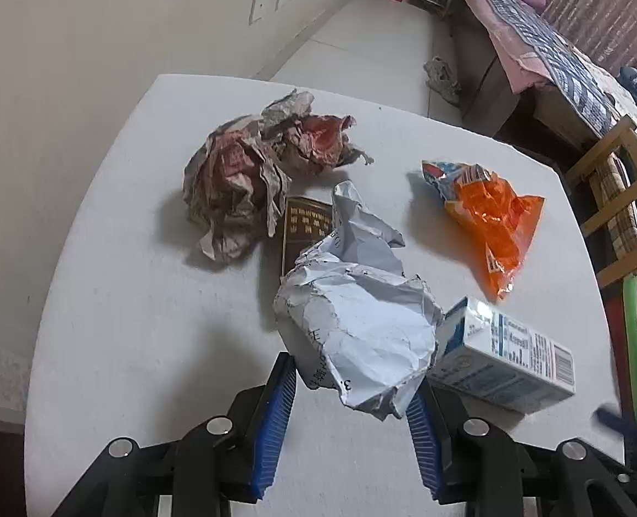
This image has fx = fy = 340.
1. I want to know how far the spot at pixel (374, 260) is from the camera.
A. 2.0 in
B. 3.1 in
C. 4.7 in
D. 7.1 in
C
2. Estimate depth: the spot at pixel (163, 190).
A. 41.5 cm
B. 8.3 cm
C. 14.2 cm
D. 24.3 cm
D
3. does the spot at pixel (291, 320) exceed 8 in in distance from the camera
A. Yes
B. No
B
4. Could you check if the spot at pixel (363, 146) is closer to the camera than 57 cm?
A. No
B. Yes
B
